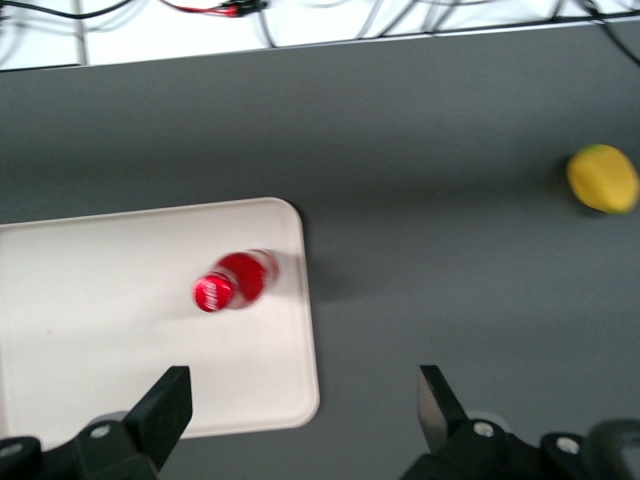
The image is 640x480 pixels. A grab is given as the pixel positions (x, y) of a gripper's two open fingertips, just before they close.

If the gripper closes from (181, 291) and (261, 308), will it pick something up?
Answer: Yes

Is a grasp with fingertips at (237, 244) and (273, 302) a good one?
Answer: No

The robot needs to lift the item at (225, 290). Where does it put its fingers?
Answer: [[217, 255], [249, 315]]

